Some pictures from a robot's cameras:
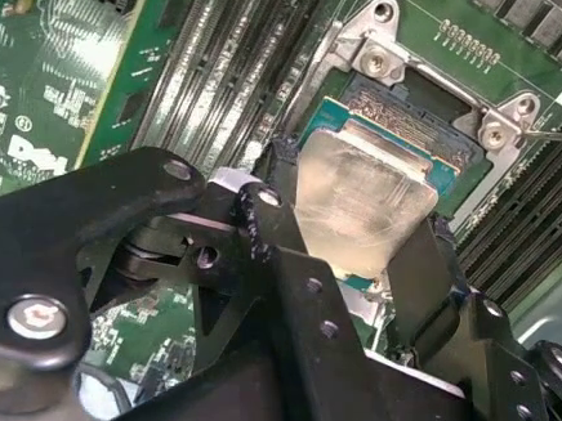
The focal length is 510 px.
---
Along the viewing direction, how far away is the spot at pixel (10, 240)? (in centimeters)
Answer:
7.1 centimeters
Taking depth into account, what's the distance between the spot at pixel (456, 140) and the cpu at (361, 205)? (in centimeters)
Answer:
4.5 centimeters
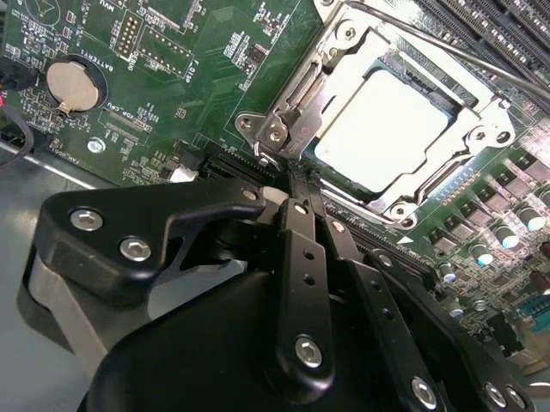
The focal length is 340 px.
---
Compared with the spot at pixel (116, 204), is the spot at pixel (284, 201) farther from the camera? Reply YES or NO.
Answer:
YES
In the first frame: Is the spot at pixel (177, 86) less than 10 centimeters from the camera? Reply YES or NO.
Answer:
NO
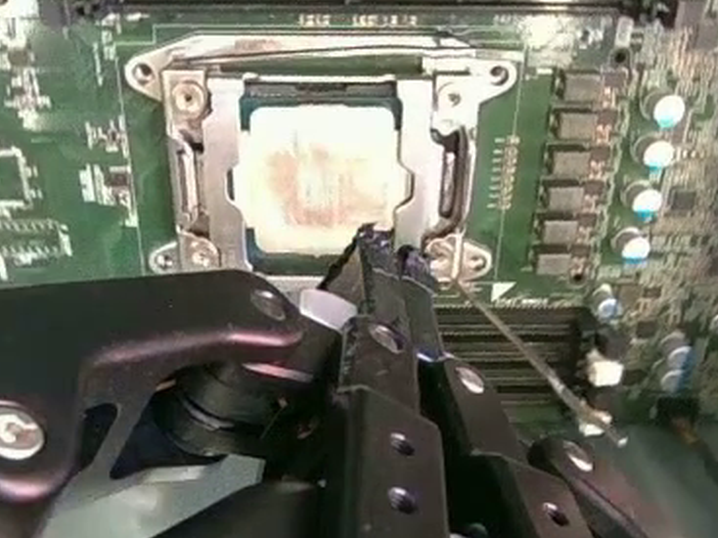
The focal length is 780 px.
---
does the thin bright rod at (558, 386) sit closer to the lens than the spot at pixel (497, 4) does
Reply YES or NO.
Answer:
NO
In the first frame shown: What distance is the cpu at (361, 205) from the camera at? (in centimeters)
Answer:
14.6 centimeters
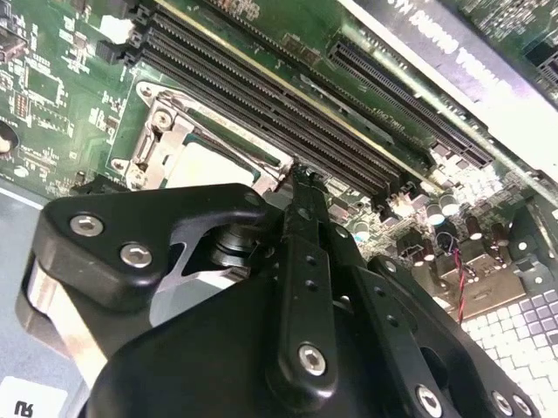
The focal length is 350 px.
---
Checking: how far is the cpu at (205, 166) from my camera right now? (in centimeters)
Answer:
18.0 centimeters
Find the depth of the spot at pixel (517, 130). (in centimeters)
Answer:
7.8 centimeters
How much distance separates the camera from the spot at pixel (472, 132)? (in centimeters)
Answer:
7.9 centimeters
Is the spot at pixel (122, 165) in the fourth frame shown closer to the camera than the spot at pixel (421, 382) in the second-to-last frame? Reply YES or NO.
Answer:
NO
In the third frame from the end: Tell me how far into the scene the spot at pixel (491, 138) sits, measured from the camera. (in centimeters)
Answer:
14.1 centimeters
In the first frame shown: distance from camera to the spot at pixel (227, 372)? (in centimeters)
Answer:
7.1 centimeters
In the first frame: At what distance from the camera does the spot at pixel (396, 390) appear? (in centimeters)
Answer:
8.2 centimeters
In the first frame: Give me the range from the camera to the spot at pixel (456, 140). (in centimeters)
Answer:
16.5 centimeters
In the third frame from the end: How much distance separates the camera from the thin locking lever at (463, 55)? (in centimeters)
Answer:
12.5 centimeters
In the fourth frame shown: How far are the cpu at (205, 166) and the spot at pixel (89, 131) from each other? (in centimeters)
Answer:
6.6 centimeters
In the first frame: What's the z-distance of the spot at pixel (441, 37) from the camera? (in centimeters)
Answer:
15.2 centimeters
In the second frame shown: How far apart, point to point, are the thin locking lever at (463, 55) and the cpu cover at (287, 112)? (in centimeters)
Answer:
6.9 centimeters
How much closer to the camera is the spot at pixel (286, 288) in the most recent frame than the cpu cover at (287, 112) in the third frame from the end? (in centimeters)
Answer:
6.0 centimeters
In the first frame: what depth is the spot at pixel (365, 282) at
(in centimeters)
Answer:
16.3 centimeters
